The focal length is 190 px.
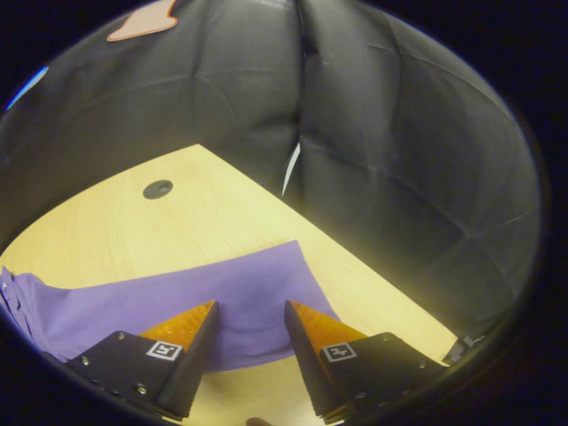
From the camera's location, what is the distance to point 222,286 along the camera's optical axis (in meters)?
0.146

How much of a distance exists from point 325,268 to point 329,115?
395 millimetres

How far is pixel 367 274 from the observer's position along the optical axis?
0.177 metres

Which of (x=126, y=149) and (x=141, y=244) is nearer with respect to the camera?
(x=141, y=244)

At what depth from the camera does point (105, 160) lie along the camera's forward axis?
244mm

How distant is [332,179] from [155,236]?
41.1 cm

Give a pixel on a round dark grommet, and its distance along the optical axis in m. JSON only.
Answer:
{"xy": [157, 189], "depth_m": 0.253}

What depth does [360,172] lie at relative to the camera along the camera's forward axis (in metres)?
0.421

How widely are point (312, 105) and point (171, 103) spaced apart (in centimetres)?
32.6

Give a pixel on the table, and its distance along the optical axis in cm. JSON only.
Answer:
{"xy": [145, 230], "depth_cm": 19.2}

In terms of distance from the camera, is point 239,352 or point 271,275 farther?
point 271,275

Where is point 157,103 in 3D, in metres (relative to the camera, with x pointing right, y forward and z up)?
(-0.237, 0.251, 0.249)

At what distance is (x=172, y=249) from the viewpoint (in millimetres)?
178

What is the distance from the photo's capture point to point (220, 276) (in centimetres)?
15.4

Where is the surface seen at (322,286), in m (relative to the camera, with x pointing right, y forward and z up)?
(0.037, 0.164, -0.077)

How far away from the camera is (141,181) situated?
26.6 cm

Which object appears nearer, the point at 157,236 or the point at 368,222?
the point at 157,236

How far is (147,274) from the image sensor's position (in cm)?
14.9

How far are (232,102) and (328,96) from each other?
0.224 meters
